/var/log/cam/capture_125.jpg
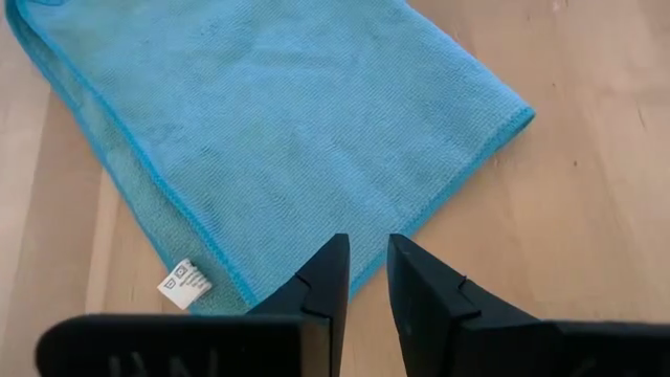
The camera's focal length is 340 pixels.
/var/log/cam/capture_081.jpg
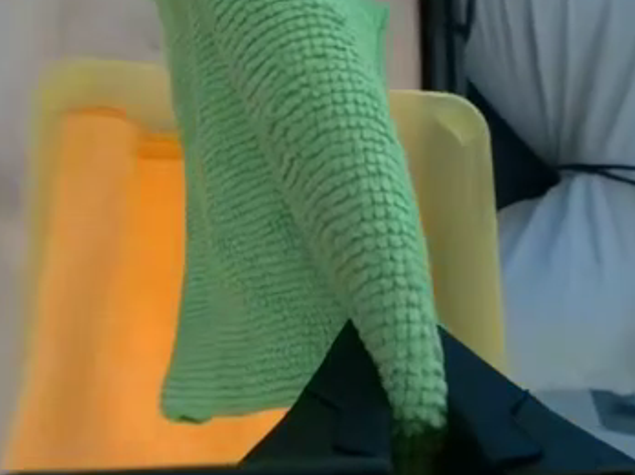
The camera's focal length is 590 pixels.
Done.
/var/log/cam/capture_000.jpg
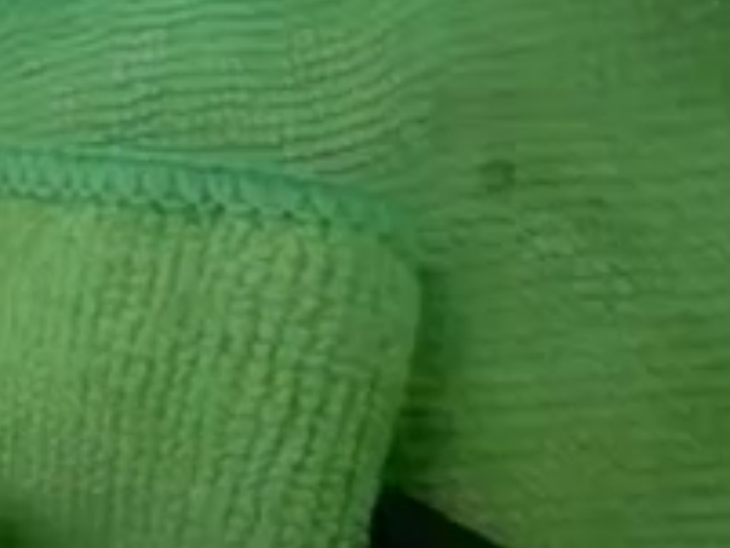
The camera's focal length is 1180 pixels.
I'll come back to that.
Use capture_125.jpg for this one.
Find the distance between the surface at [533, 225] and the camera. 16.9 centimetres.
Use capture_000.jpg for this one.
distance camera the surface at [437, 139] 11.3 centimetres.
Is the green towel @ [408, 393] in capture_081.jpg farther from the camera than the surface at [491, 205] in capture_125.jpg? No.
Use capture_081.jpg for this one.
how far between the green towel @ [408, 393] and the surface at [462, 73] 29.4 centimetres.
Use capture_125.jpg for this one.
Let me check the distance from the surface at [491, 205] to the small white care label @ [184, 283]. 16.7 centimetres.
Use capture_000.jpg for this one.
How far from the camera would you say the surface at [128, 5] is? 12.8 centimetres.
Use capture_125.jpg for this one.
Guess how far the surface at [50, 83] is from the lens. 23.3 centimetres.
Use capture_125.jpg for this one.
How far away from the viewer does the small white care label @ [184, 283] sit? 18.1 centimetres.
